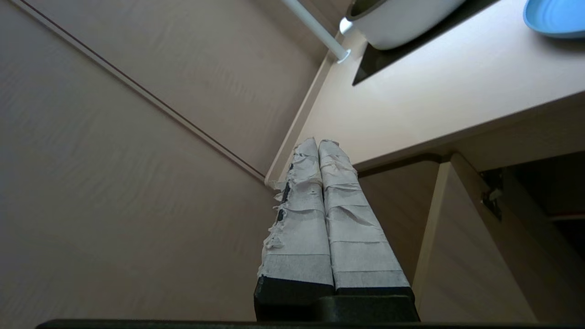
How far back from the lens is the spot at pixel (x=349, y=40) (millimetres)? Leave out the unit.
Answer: 957
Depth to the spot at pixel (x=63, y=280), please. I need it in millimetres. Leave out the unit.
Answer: 521
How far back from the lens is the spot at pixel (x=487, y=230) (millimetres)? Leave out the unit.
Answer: 431
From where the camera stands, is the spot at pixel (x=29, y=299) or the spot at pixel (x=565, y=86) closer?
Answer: spot at pixel (x=565, y=86)
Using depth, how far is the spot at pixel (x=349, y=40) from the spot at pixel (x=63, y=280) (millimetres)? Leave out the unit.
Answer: 957
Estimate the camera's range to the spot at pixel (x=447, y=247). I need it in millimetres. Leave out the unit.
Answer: 371
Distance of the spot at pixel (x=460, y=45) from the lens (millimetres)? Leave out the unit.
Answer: 484
